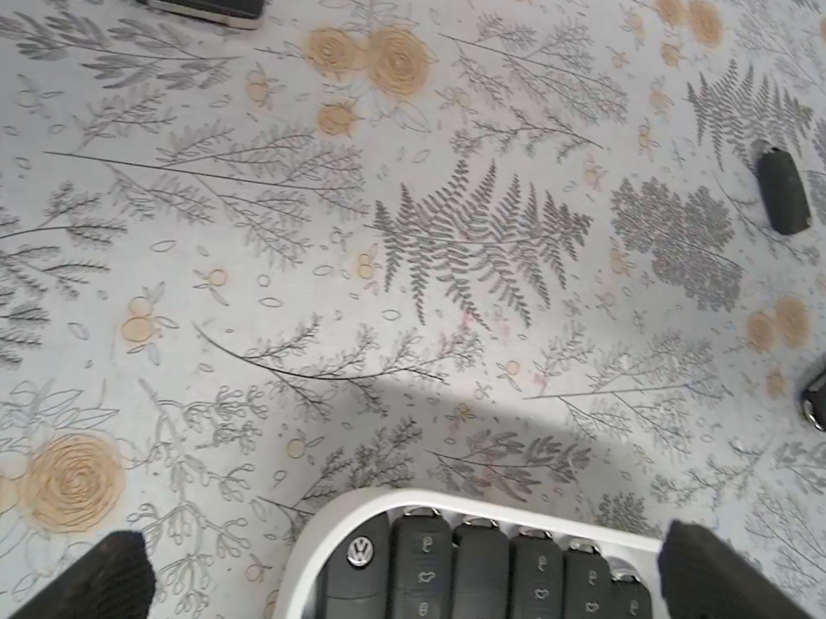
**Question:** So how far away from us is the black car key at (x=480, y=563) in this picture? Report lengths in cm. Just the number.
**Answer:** 27.8

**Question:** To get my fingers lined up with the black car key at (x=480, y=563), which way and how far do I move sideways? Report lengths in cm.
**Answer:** right by 4.3

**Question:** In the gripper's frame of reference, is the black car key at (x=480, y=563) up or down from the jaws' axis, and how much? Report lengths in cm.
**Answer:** down by 17.4

